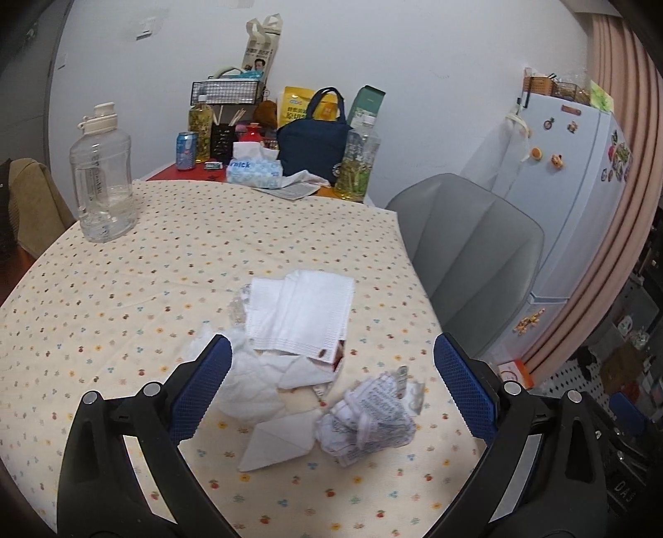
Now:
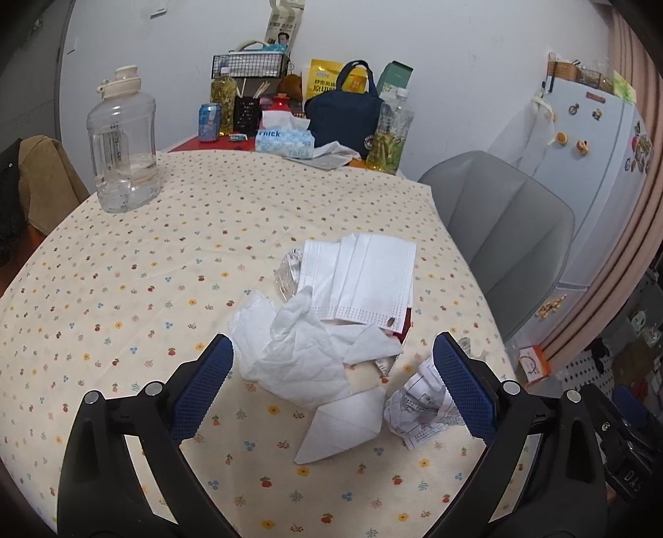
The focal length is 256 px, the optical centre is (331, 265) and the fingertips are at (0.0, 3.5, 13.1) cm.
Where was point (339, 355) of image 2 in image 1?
[273, 381]
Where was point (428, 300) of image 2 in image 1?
[375, 329]
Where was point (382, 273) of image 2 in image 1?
[318, 308]
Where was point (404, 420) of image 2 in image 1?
[335, 440]
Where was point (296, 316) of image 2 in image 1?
[234, 347]
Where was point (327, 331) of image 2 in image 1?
[261, 361]
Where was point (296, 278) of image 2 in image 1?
[247, 311]
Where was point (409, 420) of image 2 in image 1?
[340, 441]
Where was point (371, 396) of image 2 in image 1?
[305, 417]
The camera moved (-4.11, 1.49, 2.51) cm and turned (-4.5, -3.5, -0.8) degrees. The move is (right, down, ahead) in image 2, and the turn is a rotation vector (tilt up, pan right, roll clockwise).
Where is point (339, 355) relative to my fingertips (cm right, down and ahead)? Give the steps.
Match in image 1: (273, 381)
Lens distortion: too large to triangulate
Estimated depth ≈ 16.7 cm
Right of the camera ≈ 0.5 cm
Down from the camera ≈ 6.2 cm
From the fingertips = (right, down, depth) − fingertips = (0.5, 6.2, 16.7) − (0.0, 3.5, 13.1) = (0.5, 2.7, 3.6) cm
Would closing now pinch that exact spot? no
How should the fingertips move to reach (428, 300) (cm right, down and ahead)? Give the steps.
Match in image 1: (375, 329)
Lens distortion: too large to triangulate
Estimated depth ≈ 28.0 cm
Right of the camera ≈ 11.3 cm
Down from the camera ≈ 4.1 cm
From the fingertips = (right, down, depth) − fingertips = (11.3, 4.1, 28.0) − (0.0, 3.5, 13.1) = (11.3, 0.6, 14.9) cm
Would closing now pinch that exact spot? no
